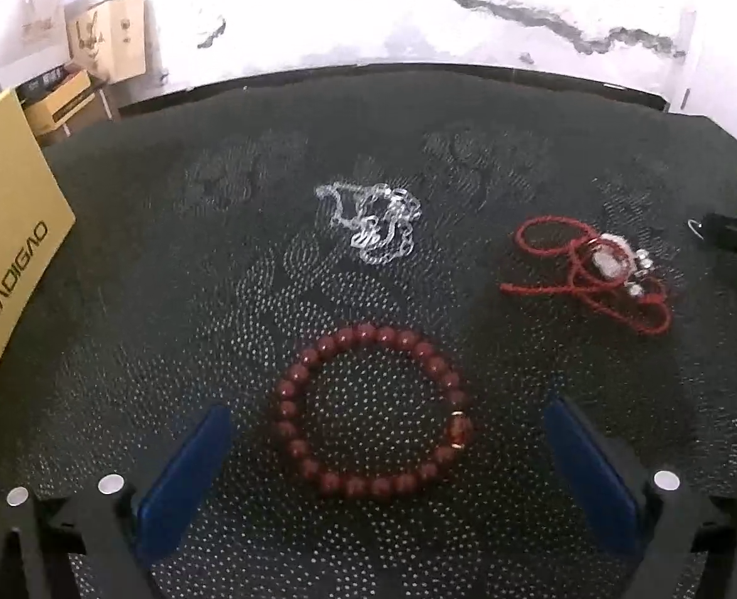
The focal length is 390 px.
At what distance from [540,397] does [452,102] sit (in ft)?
0.792

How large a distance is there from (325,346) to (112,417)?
9.4 cm

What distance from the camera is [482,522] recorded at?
0.330 feet

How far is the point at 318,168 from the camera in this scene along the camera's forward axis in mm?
216

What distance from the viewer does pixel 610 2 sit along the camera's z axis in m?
0.944

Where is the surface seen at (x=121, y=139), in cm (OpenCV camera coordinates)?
(-23.3, -14.6, 28.1)

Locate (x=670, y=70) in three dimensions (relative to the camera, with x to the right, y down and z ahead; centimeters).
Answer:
(137.1, -105.2, 110.2)

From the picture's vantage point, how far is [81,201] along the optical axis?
22.1 centimetres

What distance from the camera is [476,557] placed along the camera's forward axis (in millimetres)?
94

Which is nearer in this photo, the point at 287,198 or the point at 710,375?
the point at 710,375

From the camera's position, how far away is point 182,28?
3.509 ft

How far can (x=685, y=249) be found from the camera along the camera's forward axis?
16.7 cm

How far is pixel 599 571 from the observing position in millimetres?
83

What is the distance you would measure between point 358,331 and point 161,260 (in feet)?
0.370

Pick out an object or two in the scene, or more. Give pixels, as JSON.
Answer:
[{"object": "red-brown bead bracelet", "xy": [371, 410]}]

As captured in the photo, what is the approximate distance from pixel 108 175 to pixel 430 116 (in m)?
0.254

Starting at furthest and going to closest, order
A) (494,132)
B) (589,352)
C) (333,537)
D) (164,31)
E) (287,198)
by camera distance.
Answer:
1. (164,31)
2. (494,132)
3. (287,198)
4. (589,352)
5. (333,537)
